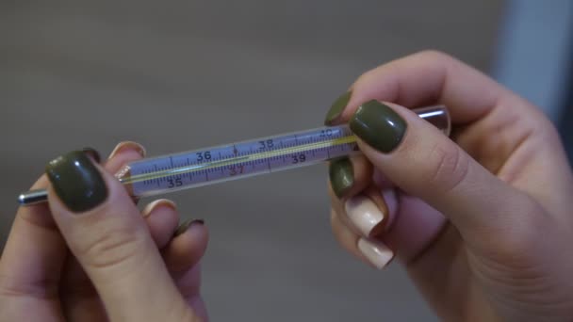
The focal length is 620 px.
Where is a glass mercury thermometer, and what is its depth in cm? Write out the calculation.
Location: (244, 159)
Opposite edges: (22, 201), (448, 118)
Span in pixels = sqrt((448 - 22)^2 + (201 - 118)^2) = 434 px
Real span: about 11.9 cm
Distance = focal length * real span / span in pixels = 620 * 11.9 / 434 = 17.0 cm
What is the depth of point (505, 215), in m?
0.15
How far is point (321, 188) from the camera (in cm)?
24.3
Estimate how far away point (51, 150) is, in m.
0.25
